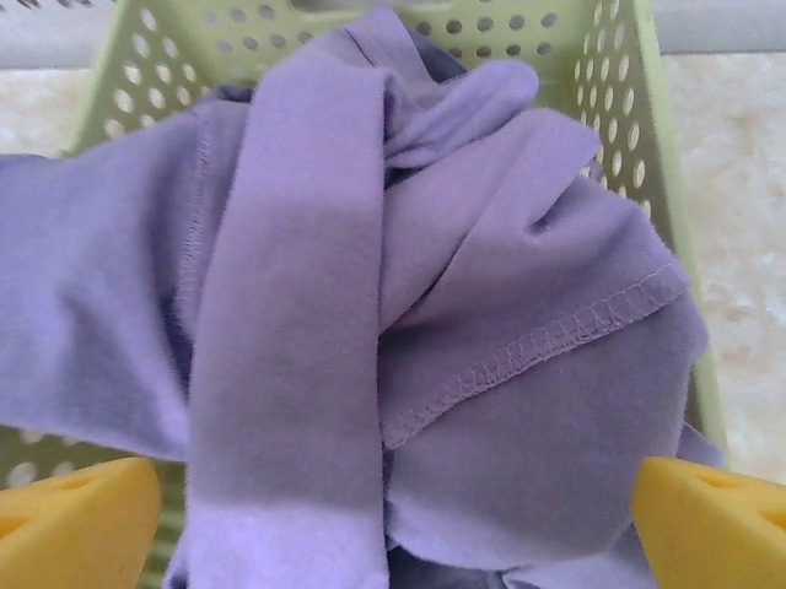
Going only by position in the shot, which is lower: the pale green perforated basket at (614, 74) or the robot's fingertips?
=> the robot's fingertips
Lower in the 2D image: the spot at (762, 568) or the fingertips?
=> the spot at (762, 568)
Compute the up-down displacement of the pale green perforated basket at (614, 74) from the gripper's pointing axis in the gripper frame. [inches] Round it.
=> up 3
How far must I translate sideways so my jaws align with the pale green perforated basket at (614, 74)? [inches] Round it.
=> right 4
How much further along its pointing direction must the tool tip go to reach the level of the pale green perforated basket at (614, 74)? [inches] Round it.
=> 6
